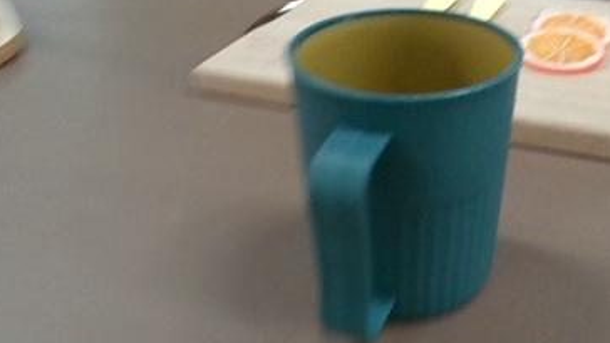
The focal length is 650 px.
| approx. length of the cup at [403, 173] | 0.121 metres |
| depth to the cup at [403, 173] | 0.209 metres |
